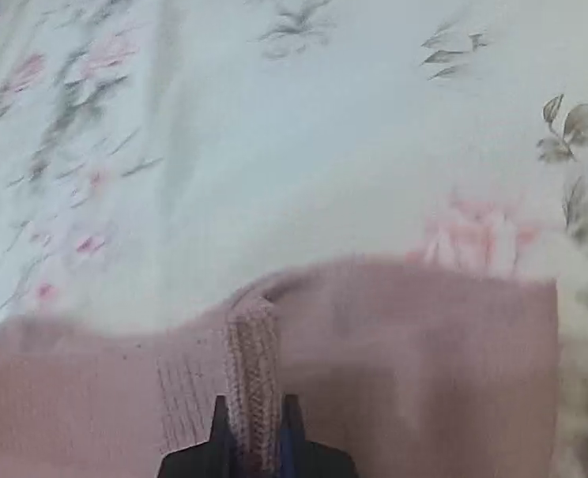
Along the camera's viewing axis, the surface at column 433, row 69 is 11.8 inches out.
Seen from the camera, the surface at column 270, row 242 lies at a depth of 12.5 inches.
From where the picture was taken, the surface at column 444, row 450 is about 7.5 inches away.
